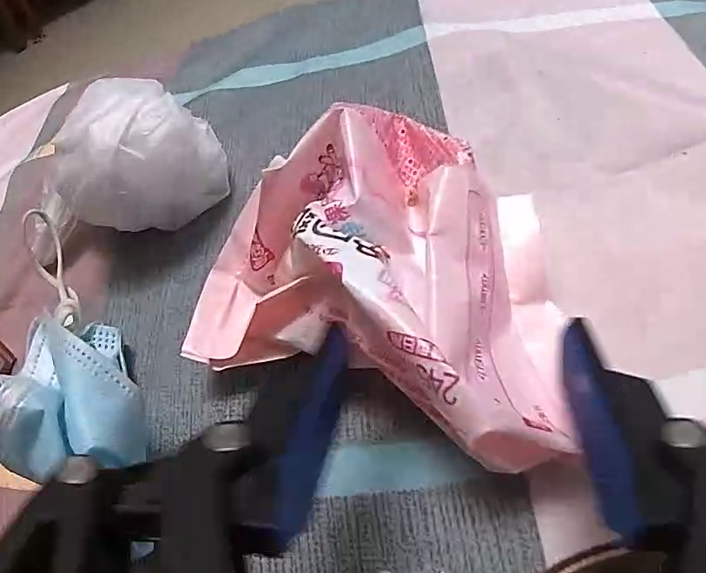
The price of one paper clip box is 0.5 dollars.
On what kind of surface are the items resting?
The items are resting on a patterned fabric with grey, pink, white and teal areas.
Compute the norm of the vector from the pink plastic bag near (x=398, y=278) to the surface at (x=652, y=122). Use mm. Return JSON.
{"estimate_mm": 139}
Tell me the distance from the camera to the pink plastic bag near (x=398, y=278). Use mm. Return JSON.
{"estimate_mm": 124}
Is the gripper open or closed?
It is open.
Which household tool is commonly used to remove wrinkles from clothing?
A clothes iron.
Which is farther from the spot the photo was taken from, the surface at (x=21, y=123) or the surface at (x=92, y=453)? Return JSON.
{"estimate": "surface at (x=21, y=123)"}
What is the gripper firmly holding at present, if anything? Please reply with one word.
Nothing
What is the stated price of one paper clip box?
The stated price is 0.5 dollars.
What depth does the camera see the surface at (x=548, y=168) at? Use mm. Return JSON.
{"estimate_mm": 187}
